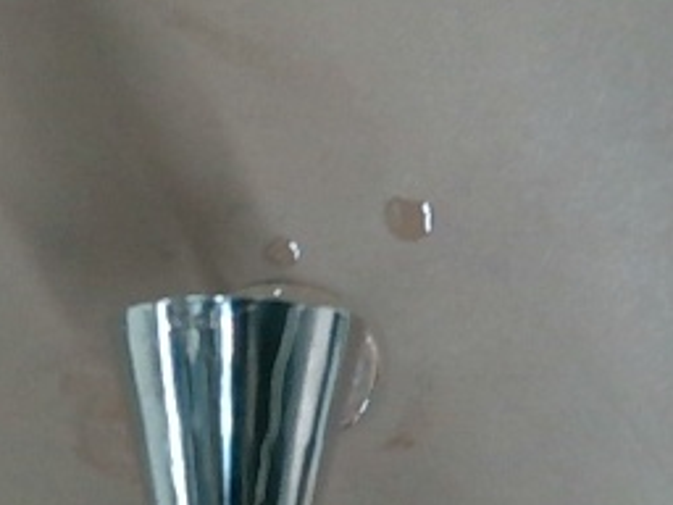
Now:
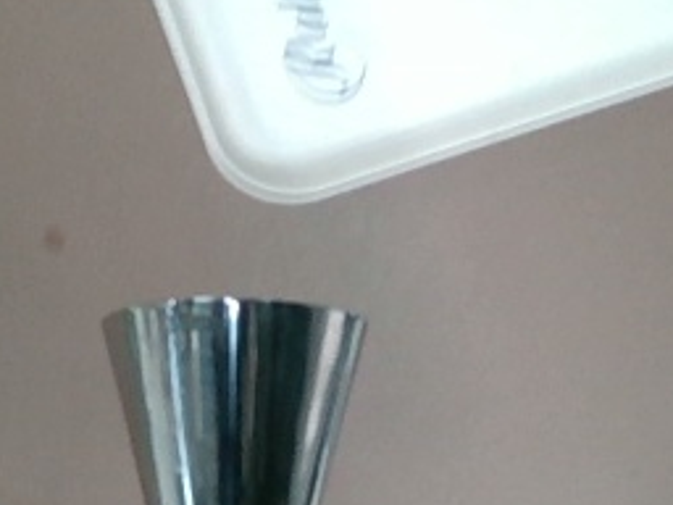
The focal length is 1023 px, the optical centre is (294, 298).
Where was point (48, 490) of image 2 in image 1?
[393, 78]
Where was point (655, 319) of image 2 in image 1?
out of view
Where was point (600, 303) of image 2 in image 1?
out of view
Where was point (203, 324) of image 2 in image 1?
moved
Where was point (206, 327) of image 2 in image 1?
moved
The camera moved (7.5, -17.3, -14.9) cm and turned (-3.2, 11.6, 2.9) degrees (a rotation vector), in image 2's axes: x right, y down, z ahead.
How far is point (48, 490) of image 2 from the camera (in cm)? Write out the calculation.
Match in image 1: (393, 78)
Lens distortion: small
Corrected for the turn = (393, 78) rotated by (3.2, -11.6, -2.9) degrees = (172, 17)
Disparity in y = 17 - 490 = -473 px
Pixels from centre = 17 - 298 = -281 px
Depth = (focal length * move down - pixels from centre * move ahead) / disparity = (1023 * (-17.3) - (-281) * (-14.9)) / (-473) = (-17697.9 - 4186.9) / (-473) = -21884.8 / (-473) = 46.3 cm
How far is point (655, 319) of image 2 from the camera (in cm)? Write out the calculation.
Match in image 1: out of view, so can't triangulate
Depth by eye ~ 45.9 cm
